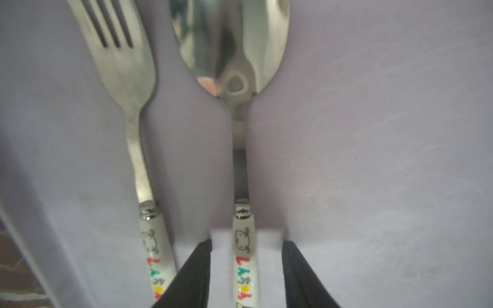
The left/right displacement of the spoon @ (240, 164) relative to the tool tip is 0.2 cm left.
To line up on the spoon @ (240, 164), the camera view shows the gripper should go up.
The image puts the spoon @ (240, 164) at a depth of 7.8 cm.
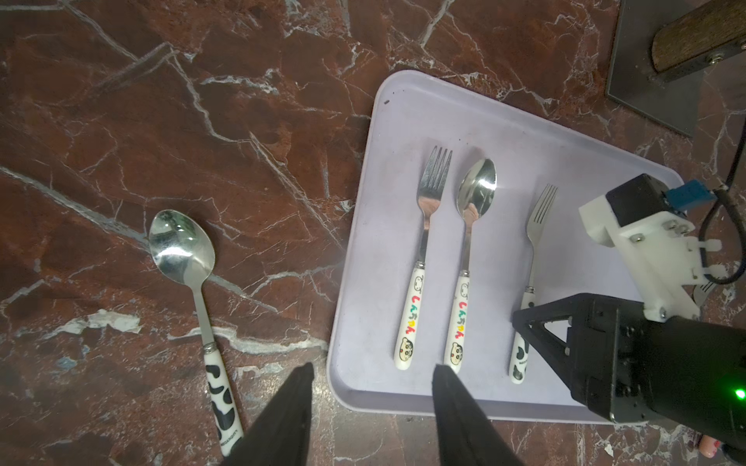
The left/right displacement of the cow-patterned spoon @ (181, 245) relative to the tool tip is 12.7 cm left.
To line up on the cartoon-handled spoon @ (476, 189), the camera view shows the gripper should go up.
The image puts the cow-patterned spoon @ (181, 245) at a depth of 17.5 cm.
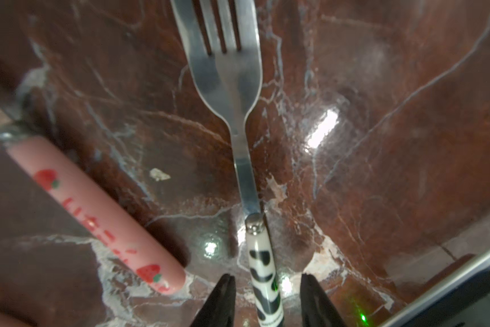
The left/right displacement of the cow-patterned fork @ (236, 124) relative to the tool tip is 1.3 cm left.
To line up on the cow-patterned fork @ (236, 124), the camera view shows the gripper should go up.
The image puts the cow-patterned fork @ (236, 124) at a depth of 7.5 cm.
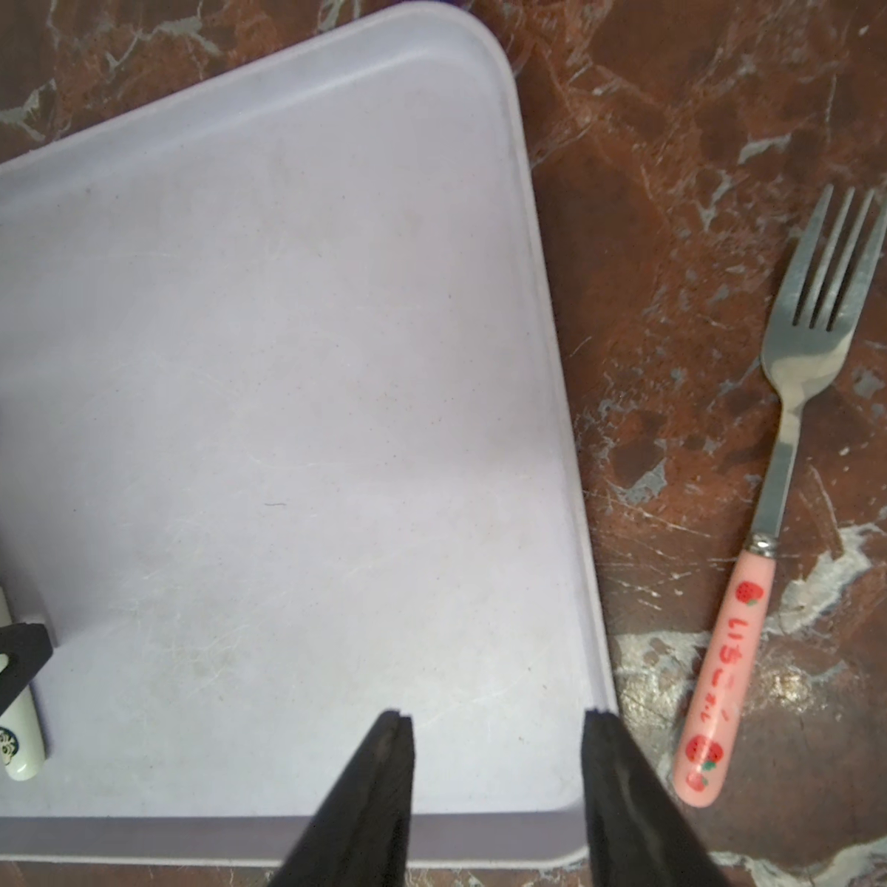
The left/right displacement of the pink-handled fork @ (808, 360) relative to the tool tip is 9.3 cm right.
To line up on the lavender tray @ (261, 386), the camera view shows the gripper should go up.
The image puts the pink-handled fork @ (808, 360) at a depth of 15.1 cm.
